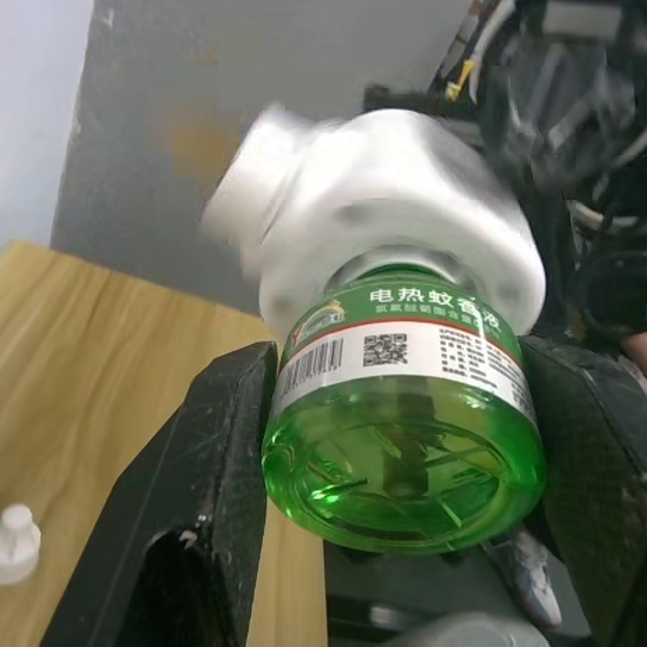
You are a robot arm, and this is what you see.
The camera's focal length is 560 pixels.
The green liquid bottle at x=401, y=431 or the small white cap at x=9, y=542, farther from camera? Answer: the small white cap
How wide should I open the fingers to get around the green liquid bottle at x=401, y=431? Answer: 3.7cm
